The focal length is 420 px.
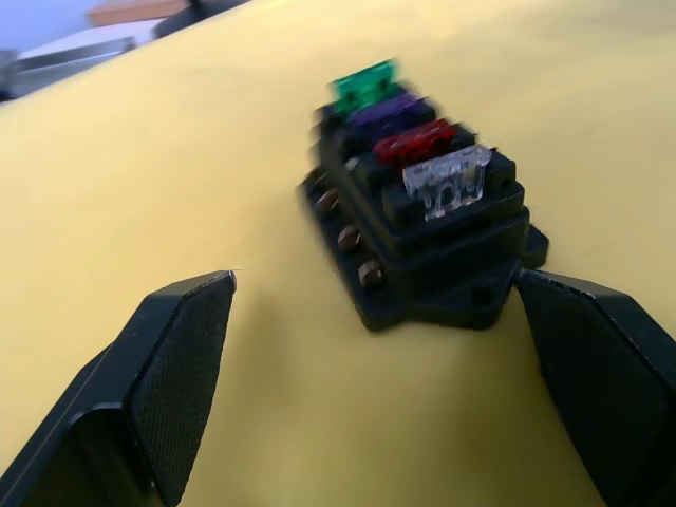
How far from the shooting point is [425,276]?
96mm

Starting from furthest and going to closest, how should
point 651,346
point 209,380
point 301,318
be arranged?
point 301,318
point 209,380
point 651,346

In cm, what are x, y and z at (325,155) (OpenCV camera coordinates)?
(-0.4, -3.0, 13.0)

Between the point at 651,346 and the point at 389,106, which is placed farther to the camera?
the point at 389,106

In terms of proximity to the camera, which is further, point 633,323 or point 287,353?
point 287,353

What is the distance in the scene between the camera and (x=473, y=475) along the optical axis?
7.5cm

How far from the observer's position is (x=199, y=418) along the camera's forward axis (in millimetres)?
77

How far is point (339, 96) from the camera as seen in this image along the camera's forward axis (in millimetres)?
125

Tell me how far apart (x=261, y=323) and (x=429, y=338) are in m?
0.044

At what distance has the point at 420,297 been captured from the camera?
9.9 cm

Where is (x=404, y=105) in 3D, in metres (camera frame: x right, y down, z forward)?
(0.018, -0.042, 0.117)

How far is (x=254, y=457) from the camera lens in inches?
3.18

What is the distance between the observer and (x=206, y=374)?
0.263 feet

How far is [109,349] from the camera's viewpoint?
6.2cm

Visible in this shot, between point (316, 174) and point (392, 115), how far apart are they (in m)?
0.035

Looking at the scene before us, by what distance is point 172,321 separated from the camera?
0.068 metres

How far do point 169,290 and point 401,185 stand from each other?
0.056 m

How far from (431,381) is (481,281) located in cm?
2.7

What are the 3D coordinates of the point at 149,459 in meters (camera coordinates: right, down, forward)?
(-0.028, 0.030, 0.059)

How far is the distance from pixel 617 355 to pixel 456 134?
0.063m

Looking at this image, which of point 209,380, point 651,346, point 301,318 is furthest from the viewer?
point 301,318

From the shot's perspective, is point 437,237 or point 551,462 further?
point 437,237
